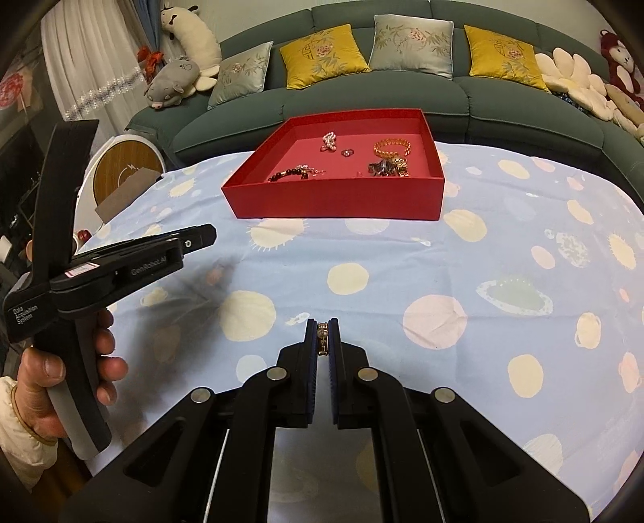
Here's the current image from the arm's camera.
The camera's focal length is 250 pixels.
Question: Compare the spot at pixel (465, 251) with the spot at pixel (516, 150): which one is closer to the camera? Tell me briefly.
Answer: The closer one is the spot at pixel (465, 251).

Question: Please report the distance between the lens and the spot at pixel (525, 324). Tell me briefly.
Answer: Close to 13.6 centimetres.

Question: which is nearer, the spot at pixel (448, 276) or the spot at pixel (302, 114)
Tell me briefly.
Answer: The spot at pixel (448, 276) sits closer.

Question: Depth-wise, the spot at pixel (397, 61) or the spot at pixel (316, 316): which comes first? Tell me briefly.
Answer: Pretty sure it's the spot at pixel (316, 316).

